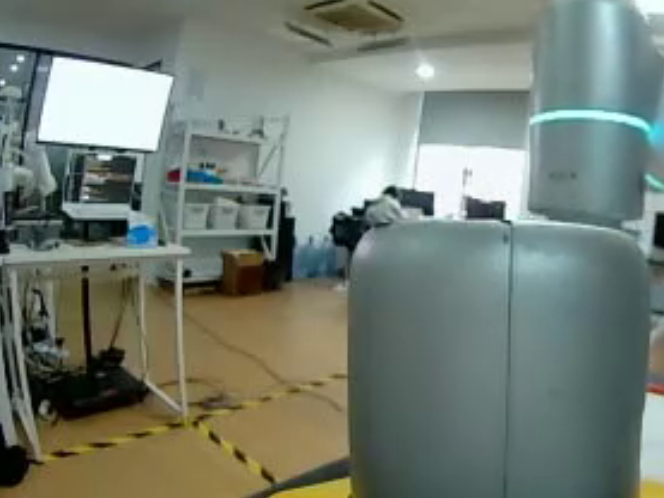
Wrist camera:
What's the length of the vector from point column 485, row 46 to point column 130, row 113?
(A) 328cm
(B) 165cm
A
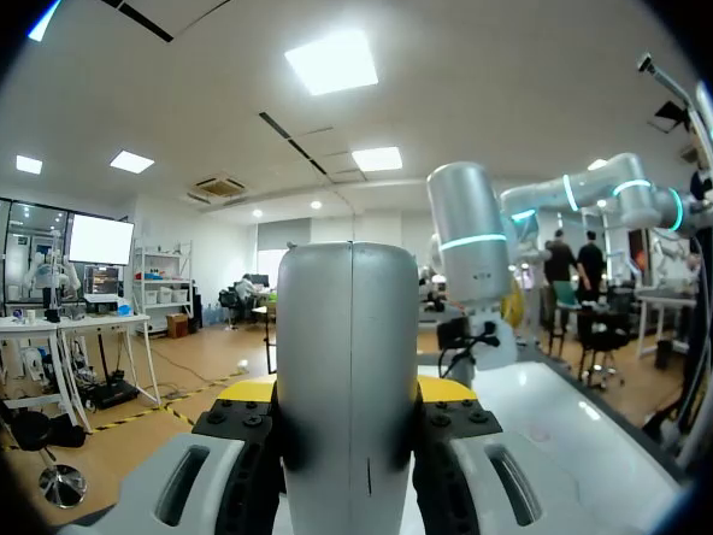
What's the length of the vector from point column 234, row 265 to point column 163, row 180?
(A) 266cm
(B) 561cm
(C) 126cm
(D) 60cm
A
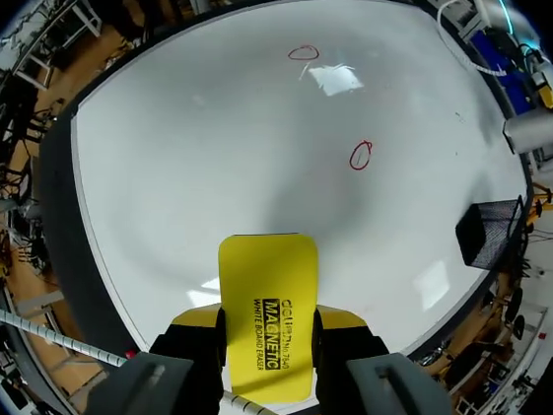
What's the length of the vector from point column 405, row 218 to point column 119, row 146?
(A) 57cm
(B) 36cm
B
